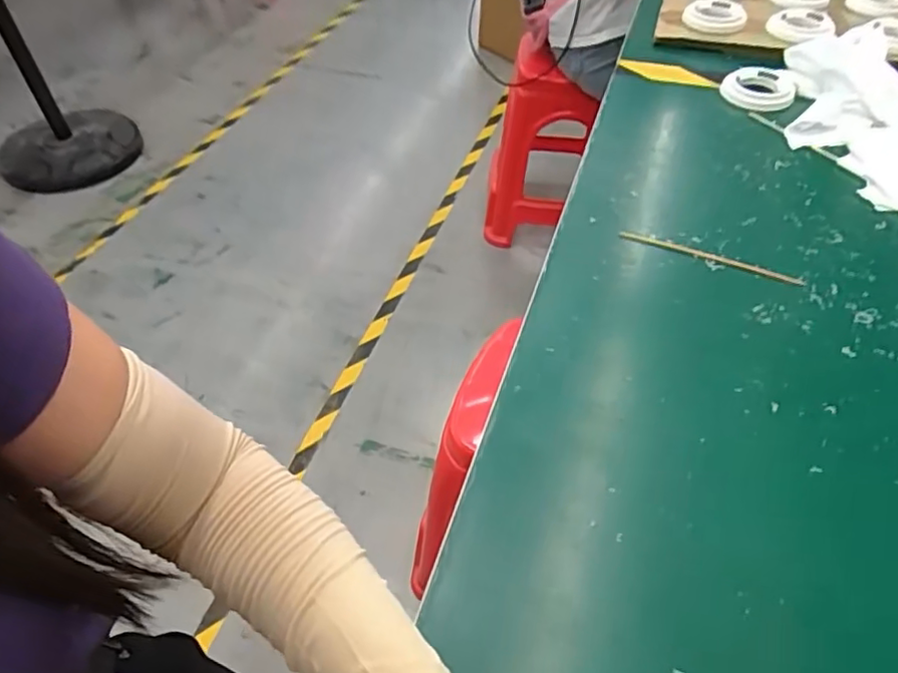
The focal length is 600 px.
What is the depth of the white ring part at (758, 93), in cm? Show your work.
Edge pixels: (719, 87), (796, 93)
Physical span ≈ 8.5 cm
Span in the image = √((796 - 719)² + (93 - 87)²) = 77 px
Distance from the camera = focal length × physical span / span in the image = 600 × 8.5 / 77 = 66.2 cm
